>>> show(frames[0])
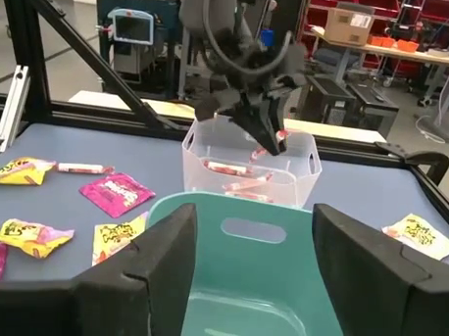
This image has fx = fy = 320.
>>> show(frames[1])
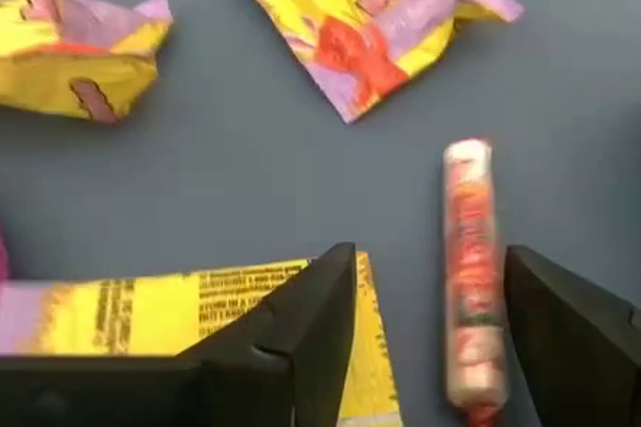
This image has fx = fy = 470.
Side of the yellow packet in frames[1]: left.
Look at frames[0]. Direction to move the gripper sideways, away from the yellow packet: right.
